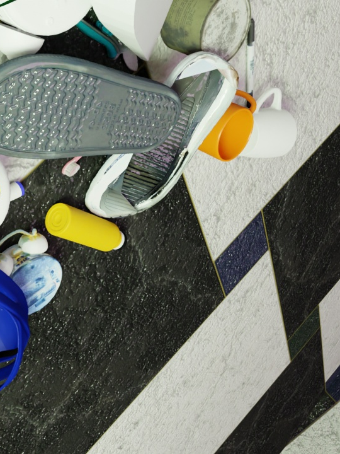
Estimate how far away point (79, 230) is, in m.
0.775
